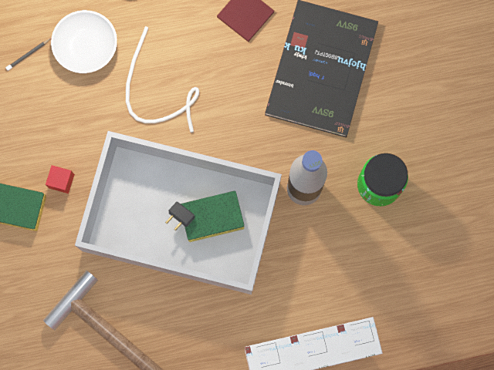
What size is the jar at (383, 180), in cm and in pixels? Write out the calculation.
Actual size ≈ 7.4 cm
Opposite edges: (363, 167), (401, 192)
Apparent size = sqrt((401 - 363)^2 + (192 - 167)^2) = 45 px
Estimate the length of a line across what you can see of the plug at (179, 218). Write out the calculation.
Actual size ≈ 4.2 cm
Opposite edges: (168, 209), (188, 225)
Apparent size = sqrt((188 - 168)^2 + (225 - 209)^2) = 26 px
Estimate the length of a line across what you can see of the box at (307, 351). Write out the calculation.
Actual size ≈ 18.8 cm
Opposite edges: (248, 365), (377, 335)
Apparent size = sqrt((377 - 248)^2 + (365 - 335)^2) = 132 px
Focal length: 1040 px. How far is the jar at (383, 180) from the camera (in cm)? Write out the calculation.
Depth = focal length * actual size / apparent size = 1040 * 7.4 / 45 = 171.0 cm
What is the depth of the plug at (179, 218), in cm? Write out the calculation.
Depth = focal length * actual size / apparent size = 1040 * 4.2 / 26 = 168.0 cm
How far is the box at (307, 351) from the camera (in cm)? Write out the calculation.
Depth = focal length * actual size / apparent size = 1040 * 18.8 / 132 = 148.1 cm
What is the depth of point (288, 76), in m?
1.82
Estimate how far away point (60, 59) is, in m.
1.81
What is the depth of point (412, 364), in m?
1.74
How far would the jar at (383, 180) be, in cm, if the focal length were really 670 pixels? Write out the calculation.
Depth = focal length * actual size / apparent size = 670 * 7.4 / 45 = 110.2 cm
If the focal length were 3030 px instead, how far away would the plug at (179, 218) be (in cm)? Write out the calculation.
Depth = focal length * actual size / apparent size = 3030 * 4.2 / 26 = 489.5 cm
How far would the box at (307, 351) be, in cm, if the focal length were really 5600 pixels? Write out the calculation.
Depth = focal length * actual size / apparent size = 5600 * 18.8 / 132 = 797.6 cm
